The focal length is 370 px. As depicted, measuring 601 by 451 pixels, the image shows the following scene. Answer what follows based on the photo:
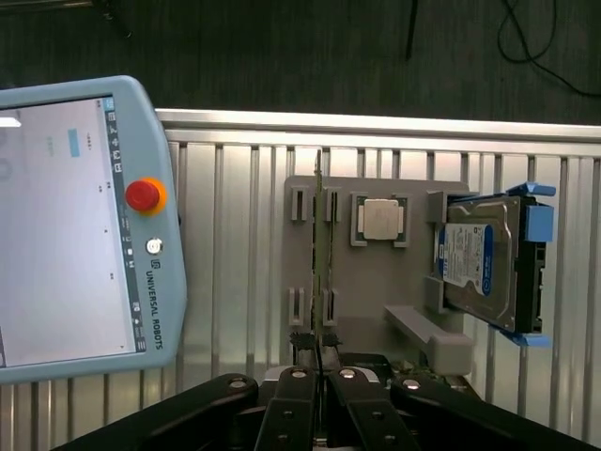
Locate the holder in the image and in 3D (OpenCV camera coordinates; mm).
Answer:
(362,283), at (69, 59, 412)

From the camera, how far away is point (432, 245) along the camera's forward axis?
1.365 feet

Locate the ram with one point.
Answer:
(319,244)

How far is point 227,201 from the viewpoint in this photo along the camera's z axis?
41.3 cm

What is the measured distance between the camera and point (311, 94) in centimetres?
125.5

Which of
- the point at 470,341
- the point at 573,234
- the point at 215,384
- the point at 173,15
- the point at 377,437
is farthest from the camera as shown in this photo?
the point at 173,15

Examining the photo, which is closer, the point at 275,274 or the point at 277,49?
the point at 275,274

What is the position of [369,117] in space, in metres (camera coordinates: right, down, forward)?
(0.079, -0.127, 0.418)

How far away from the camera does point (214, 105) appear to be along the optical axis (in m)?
1.24

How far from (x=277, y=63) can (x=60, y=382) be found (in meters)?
1.13

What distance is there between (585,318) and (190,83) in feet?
4.01

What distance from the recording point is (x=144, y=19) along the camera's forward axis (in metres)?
1.23

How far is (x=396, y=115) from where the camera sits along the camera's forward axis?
4.176 ft

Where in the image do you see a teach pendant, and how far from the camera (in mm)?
[76,226], 372 mm

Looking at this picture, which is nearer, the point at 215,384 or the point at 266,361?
the point at 215,384

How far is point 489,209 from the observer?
0.997 feet

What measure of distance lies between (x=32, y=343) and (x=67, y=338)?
1.43 inches

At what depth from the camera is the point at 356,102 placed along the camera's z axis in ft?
4.15

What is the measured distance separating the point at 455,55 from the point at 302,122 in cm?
114.2

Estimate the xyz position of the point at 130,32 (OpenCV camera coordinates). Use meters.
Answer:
(-0.566, -0.663, 1.228)
